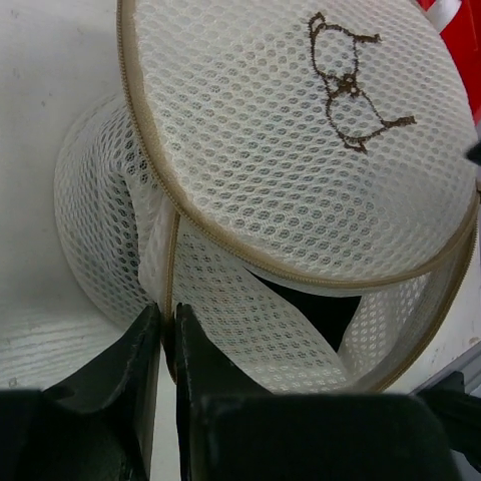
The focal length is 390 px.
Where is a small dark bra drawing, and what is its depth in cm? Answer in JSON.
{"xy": [342, 87], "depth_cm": 14.5}
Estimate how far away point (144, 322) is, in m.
0.119
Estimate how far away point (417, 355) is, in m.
0.161
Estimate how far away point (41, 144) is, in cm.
20.2
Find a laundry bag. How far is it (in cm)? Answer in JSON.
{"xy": [273, 170], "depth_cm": 12.9}
